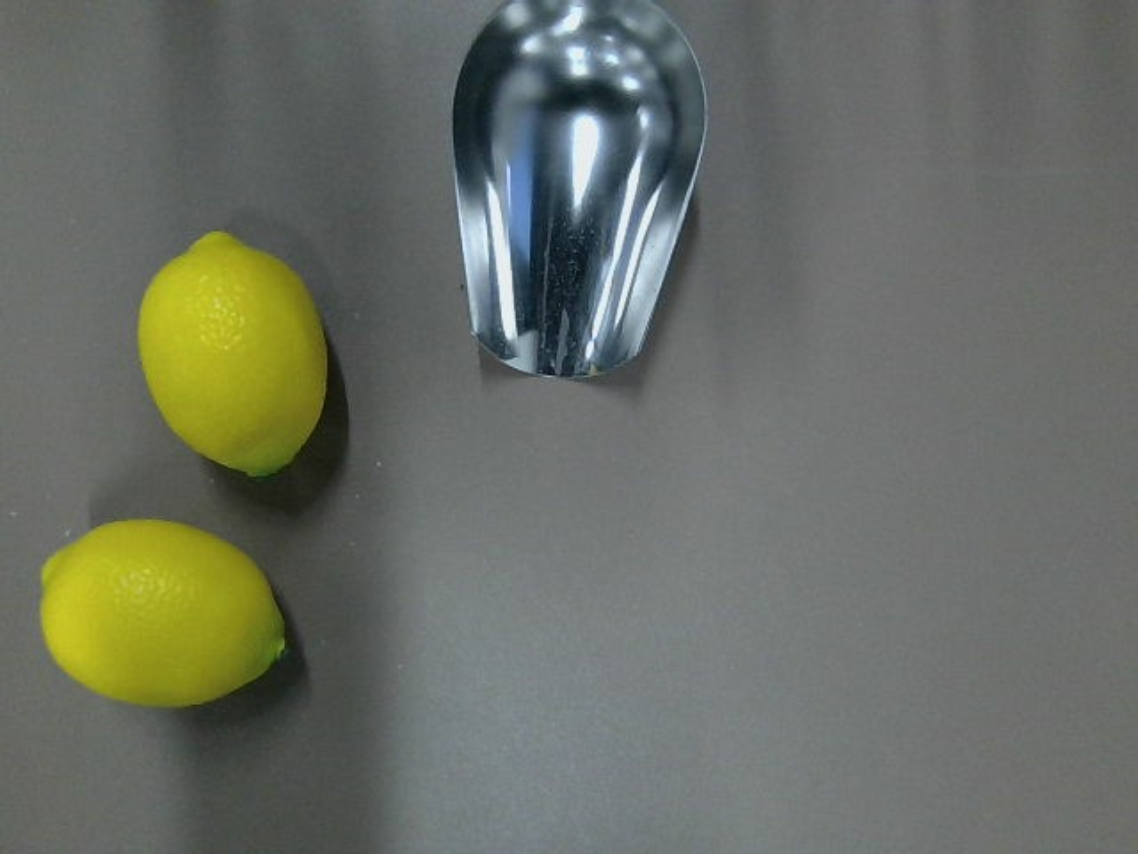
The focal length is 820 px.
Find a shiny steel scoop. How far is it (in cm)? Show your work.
Pixel: (578, 96)
Endpoints: (457, 188), (690, 188)
Apparent span = 690 − 457 = 233 px
Actual span ≈ 9.3 cm
Distance = focal length × actual span / apparent span = 820 × 9.3 / 233 = 32.7 cm
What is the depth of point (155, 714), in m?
0.359
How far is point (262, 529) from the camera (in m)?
0.357
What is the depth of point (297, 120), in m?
0.352
